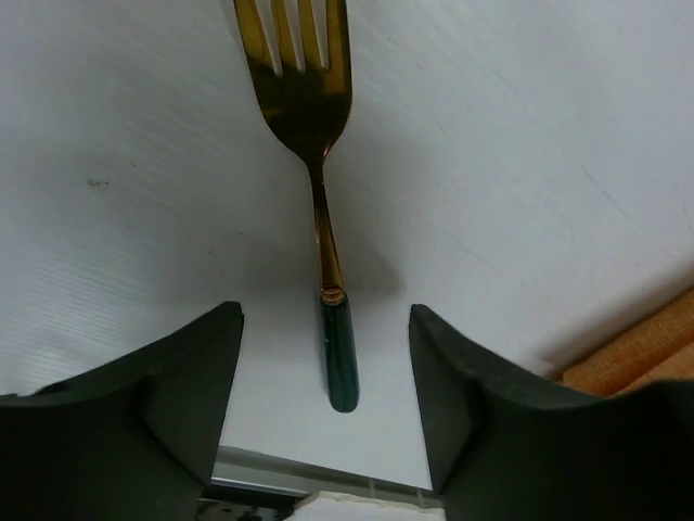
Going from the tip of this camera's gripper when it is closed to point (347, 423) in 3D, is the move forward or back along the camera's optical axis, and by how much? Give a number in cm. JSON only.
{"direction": "forward", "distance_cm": 8.3}

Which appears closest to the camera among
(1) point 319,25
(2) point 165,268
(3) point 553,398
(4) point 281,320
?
(3) point 553,398

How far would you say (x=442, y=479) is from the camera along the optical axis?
10.1cm

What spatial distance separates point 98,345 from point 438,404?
5.34 inches

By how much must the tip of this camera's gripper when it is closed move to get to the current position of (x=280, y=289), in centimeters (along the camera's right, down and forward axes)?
(-1.6, -0.8, 0.4)

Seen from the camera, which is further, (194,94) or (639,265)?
(639,265)

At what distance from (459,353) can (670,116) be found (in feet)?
0.30

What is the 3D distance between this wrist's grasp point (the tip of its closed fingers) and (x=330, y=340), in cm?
2.1

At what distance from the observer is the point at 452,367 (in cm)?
9.0

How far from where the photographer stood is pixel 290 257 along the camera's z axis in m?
0.14

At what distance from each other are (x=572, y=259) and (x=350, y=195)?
89 mm

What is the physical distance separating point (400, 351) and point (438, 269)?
5.1 cm

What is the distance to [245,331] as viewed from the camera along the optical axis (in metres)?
0.17

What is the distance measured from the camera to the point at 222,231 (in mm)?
133

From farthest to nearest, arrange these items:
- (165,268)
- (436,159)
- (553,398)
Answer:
1. (165,268)
2. (436,159)
3. (553,398)

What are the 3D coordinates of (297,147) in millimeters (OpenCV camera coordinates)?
(-11, -31, 113)

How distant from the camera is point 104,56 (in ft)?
0.31

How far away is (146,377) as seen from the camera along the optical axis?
8.2cm

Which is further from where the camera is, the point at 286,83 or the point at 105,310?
the point at 105,310

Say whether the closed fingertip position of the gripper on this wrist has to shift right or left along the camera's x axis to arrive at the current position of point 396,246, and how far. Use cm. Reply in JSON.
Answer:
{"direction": "right", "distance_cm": 2.5}

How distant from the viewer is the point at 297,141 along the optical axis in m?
0.11

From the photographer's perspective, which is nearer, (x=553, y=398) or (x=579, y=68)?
(x=553, y=398)

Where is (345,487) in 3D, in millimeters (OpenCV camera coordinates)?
(5, 163, 310)

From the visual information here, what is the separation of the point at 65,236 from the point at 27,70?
0.165 feet

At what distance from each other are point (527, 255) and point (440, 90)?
7.4cm

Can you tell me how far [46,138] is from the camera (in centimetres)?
10.7

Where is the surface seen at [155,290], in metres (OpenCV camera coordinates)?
(-0.064, 0.009, 0.149)
